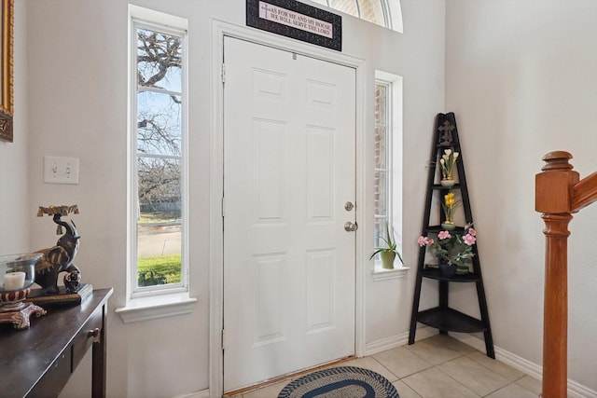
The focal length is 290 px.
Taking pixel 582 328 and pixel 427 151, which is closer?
pixel 582 328

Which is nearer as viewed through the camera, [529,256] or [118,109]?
[118,109]

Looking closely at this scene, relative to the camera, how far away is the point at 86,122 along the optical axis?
136 cm

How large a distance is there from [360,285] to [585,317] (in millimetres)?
1269

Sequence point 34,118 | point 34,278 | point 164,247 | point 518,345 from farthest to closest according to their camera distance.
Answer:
point 518,345 → point 164,247 → point 34,118 → point 34,278

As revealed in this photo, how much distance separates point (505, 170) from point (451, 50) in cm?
110

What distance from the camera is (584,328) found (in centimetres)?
164

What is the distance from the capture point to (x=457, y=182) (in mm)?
2279

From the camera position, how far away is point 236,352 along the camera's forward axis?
5.50ft

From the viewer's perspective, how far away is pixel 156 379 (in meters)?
1.49

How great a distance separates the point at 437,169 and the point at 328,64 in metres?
1.24

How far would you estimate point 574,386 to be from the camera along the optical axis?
5.48 ft

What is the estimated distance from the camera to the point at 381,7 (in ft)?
7.51

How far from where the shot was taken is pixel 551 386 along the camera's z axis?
2.57ft

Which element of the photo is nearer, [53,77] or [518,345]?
[53,77]

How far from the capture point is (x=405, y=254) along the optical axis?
2.25 metres

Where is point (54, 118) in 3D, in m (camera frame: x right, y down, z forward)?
(-1.12, -0.37, 1.31)

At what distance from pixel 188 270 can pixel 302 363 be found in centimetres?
98

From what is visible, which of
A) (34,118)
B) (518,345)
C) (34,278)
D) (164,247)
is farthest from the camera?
(518,345)

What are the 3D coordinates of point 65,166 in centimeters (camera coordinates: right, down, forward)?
(-108, -15, 132)

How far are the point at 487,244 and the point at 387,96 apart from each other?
1380 mm

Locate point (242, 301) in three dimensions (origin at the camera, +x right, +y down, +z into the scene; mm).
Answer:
(-329, 608, 1693)

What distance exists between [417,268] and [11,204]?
8.05ft
